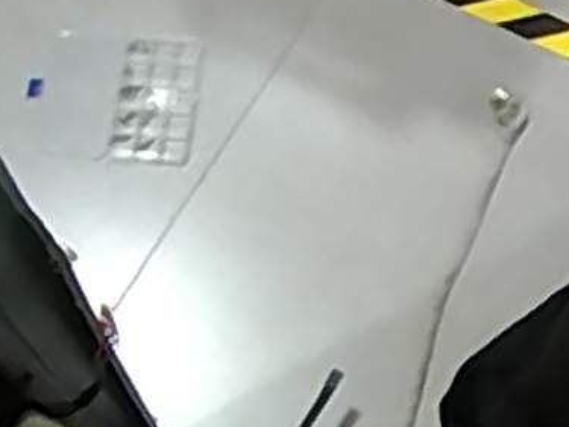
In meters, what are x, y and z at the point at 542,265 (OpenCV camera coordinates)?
(0.288, 0.057, 1.233)

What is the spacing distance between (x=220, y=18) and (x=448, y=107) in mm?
315

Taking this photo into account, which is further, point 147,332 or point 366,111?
point 366,111

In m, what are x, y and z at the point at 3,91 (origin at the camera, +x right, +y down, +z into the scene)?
(-0.346, -0.150, 1.346)

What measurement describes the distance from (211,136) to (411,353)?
1.172 feet

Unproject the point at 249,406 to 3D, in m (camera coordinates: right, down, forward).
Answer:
(-0.038, 0.209, 1.201)

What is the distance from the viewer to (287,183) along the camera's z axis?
4.488ft

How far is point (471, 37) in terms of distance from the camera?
4.677ft

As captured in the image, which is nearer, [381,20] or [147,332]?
[147,332]

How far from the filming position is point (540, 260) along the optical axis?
4.067 feet

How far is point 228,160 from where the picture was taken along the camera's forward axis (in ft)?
4.392

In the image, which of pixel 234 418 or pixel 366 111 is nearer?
pixel 234 418

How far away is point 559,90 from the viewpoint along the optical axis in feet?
4.695

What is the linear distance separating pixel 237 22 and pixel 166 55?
0.101 metres

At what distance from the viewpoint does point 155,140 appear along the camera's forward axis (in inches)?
52.44

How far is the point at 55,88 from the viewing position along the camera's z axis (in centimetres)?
138.5

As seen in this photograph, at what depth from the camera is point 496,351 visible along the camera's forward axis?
96.4cm

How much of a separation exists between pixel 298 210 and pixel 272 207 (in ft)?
0.111

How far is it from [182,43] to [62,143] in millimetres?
198

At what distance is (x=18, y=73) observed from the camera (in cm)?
135.9

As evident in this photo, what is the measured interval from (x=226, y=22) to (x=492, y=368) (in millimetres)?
625
